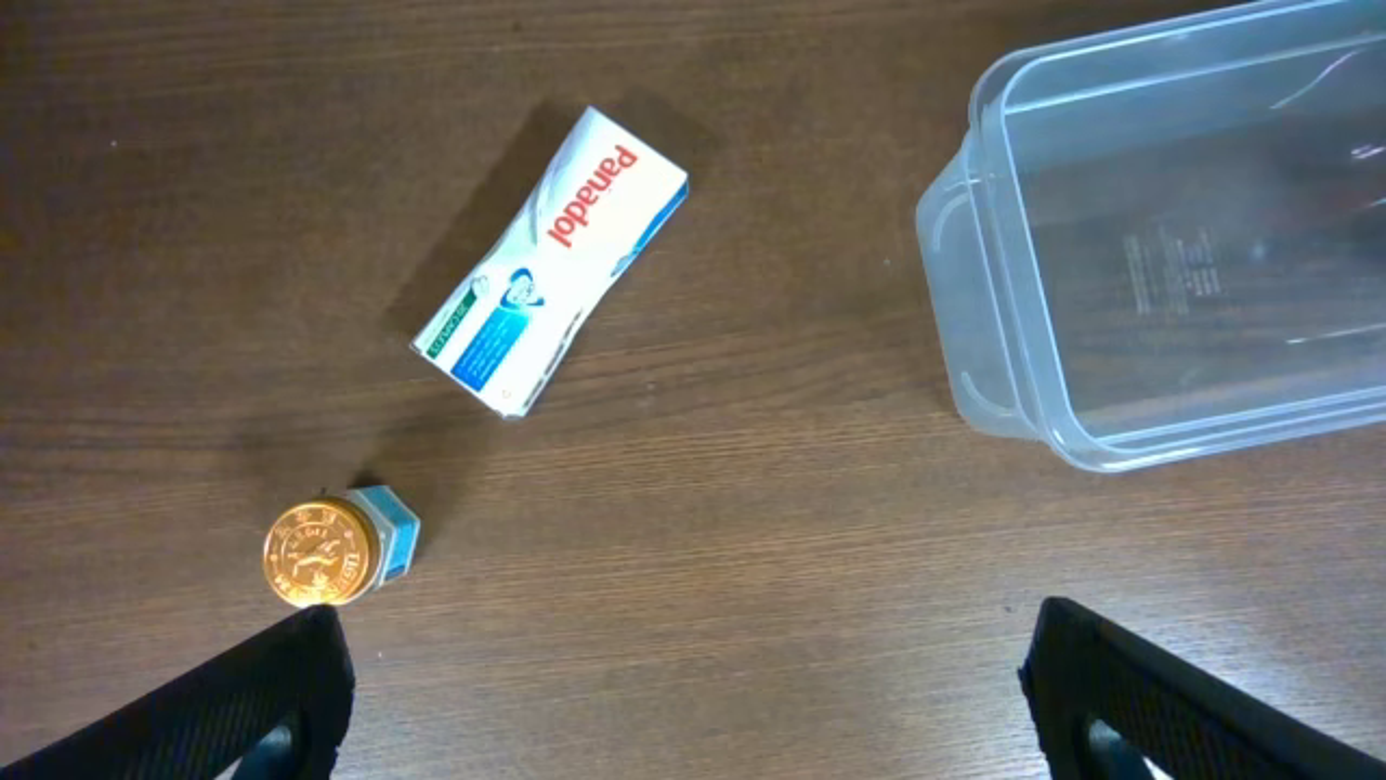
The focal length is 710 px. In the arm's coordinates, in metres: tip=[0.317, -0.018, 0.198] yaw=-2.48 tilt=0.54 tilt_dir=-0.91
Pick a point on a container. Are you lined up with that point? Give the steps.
Container: at (1153, 213)
Going straight down, the gripper lands at: (691, 513)
Offset right in the image ≈ 0.205 m
Offset up in the image ≈ 0.135 m
Image right, in the arm's axes = (cos(yaw), sin(yaw)) = (cos(-2.48), sin(-2.48)) = (-0.789, -0.614)
Image up, in the arm's axes = (-sin(yaw), cos(yaw)) = (0.614, -0.789)
Move = offset right · image right + offset up · image up = 0.205 · (-0.789, -0.614) + 0.135 · (0.614, -0.789) = (-0.079, -0.232) m
Target = tip + move = (0.317, -0.018) + (-0.079, -0.232) = (0.238, -0.250) m
Length of the move = √((-0.079)² + (-0.232)²) = 0.245 m
Lined up (within 0.02 m)? 0.245 ≥ 0.02, so no
